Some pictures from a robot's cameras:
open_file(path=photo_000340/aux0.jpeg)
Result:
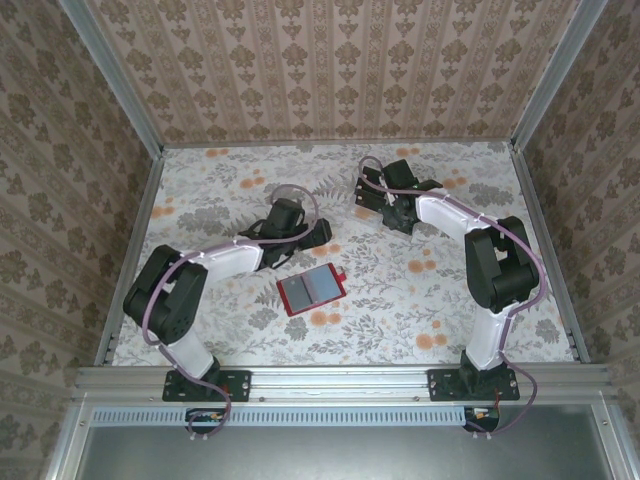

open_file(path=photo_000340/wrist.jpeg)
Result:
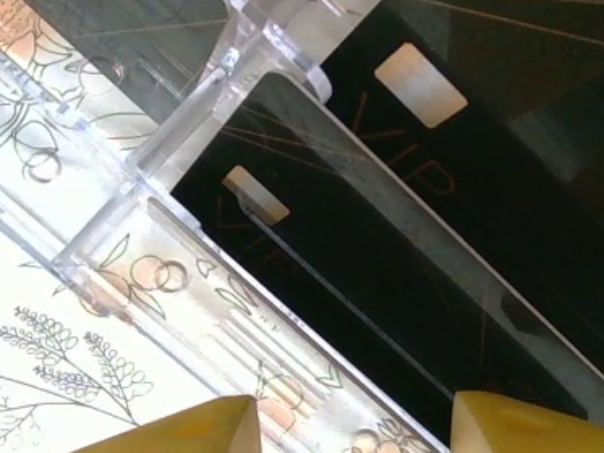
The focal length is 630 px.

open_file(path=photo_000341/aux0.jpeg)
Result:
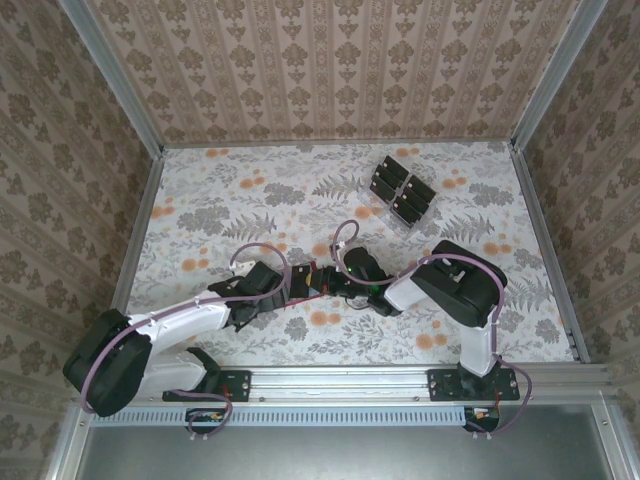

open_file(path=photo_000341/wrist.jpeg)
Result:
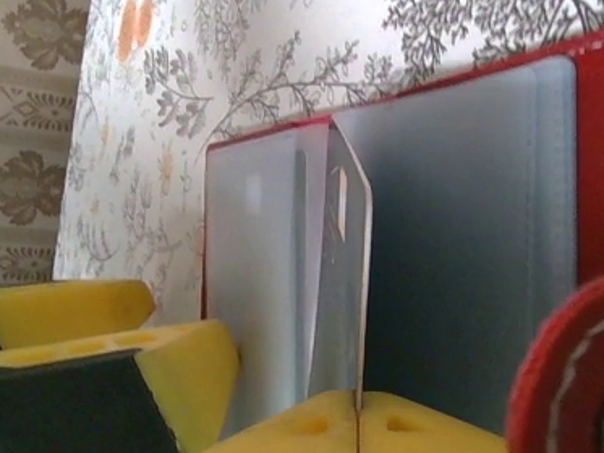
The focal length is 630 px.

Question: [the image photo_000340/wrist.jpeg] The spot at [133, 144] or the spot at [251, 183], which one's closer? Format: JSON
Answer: {"value": "spot at [251, 183]"}

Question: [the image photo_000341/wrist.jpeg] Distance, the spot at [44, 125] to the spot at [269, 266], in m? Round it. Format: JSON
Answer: {"value_m": 0.48}

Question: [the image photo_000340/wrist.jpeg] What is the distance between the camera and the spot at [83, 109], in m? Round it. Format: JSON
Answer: {"value_m": 0.14}

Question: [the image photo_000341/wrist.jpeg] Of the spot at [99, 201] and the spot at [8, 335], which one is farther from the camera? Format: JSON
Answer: {"value": "spot at [99, 201]"}

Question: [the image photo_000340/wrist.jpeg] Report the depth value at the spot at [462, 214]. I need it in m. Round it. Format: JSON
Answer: {"value_m": 0.09}

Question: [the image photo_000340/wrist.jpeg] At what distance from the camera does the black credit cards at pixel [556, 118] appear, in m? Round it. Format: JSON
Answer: {"value_m": 0.07}

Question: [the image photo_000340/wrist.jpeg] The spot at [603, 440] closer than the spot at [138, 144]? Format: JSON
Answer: {"value": true}

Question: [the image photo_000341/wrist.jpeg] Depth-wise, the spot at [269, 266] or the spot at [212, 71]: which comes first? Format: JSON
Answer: {"value": "spot at [269, 266]"}

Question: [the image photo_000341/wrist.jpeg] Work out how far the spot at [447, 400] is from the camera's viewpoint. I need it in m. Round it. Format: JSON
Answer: {"value_m": 0.10}

